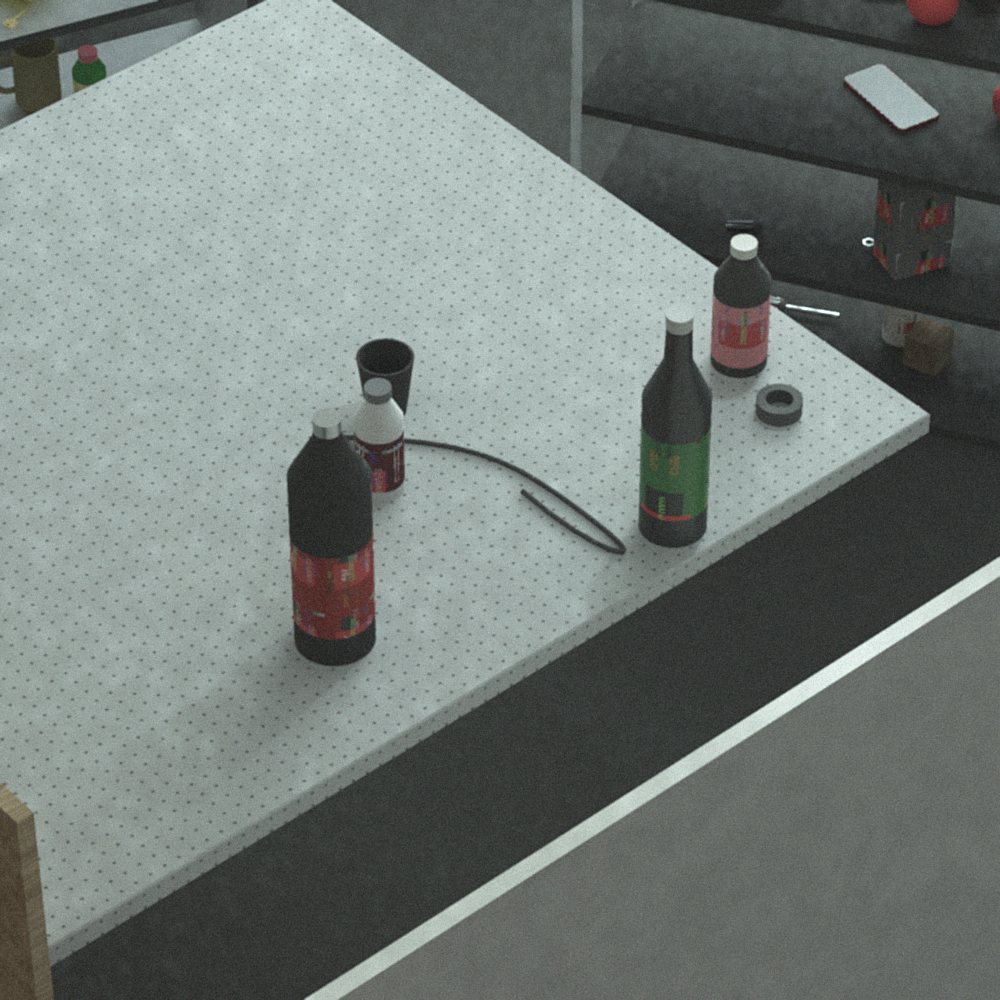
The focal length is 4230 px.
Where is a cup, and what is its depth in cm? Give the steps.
Pixel: (387, 366)
Edges: (358, 371), (410, 378)
Size in the image = √((410 - 358)² + (378 - 371)²) = 52 px
Real size ≈ 6.0 cm
Depth = focal length · real size / size in the image = 4230 · 6.0 / 52 = 488.1 cm
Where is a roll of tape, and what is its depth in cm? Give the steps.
Pixel: (781, 396)
Edges: (756, 405), (802, 405)
Size in the image = 802 - 756 = 46 px
Real size ≈ 5.2 cm
Depth = focal length · real size / size in the image = 4230 · 5.2 / 46 = 478.2 cm
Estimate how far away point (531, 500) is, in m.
4.685
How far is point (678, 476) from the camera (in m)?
4.563
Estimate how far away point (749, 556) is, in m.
5.732
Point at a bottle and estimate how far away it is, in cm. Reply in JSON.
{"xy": [381, 440], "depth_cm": 462.7}
